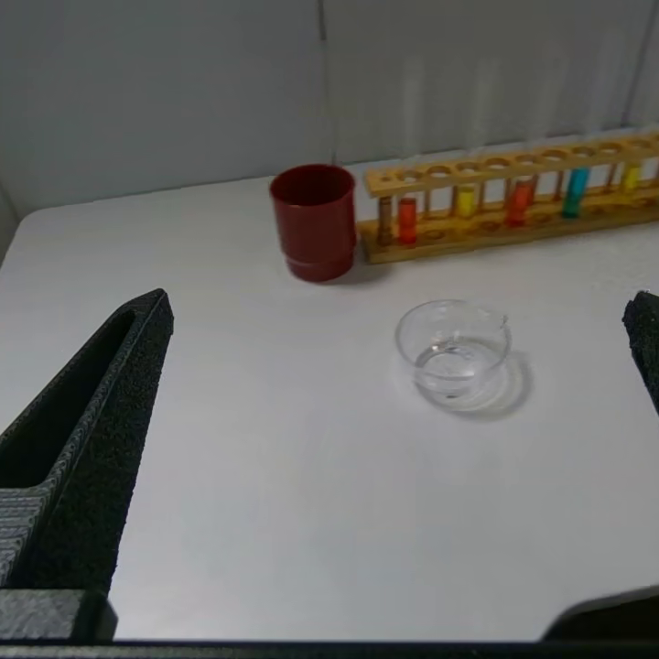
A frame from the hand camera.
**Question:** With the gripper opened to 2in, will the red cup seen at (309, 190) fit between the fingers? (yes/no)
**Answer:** No

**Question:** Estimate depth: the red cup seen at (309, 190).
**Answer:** 58.5cm

